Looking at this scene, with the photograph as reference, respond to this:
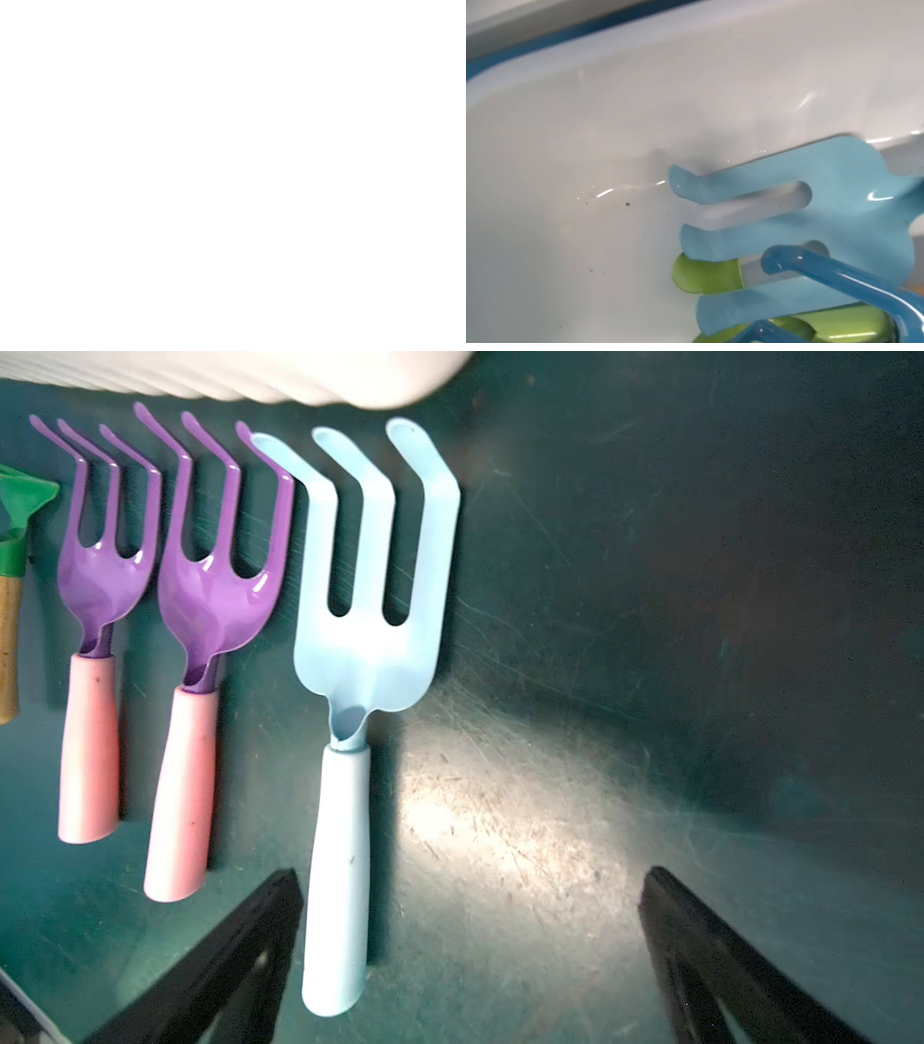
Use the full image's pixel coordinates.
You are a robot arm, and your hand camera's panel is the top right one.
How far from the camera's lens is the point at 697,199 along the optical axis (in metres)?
0.123

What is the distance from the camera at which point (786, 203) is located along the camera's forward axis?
118 millimetres

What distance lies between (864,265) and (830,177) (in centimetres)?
3.7

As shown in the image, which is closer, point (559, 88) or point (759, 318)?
point (559, 88)

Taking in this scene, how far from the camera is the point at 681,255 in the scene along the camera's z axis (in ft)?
0.423

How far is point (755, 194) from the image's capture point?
0.400 feet

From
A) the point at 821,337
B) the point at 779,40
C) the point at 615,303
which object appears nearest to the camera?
the point at 779,40

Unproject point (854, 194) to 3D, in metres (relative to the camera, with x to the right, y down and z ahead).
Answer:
(0.063, 0.009, 0.111)

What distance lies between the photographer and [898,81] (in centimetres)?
9.4

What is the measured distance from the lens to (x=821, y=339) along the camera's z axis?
10.9 cm

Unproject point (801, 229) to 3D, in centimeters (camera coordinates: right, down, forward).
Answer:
(4.4, 2.3, 11.6)

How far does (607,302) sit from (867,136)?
0.132 m

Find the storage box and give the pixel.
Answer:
[520, 130]

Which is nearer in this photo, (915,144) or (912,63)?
(912,63)

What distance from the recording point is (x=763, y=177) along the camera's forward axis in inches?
4.65

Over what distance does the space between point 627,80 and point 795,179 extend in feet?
0.236

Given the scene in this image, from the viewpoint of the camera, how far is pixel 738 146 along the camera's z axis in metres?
0.115

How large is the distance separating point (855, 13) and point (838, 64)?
0.53 inches
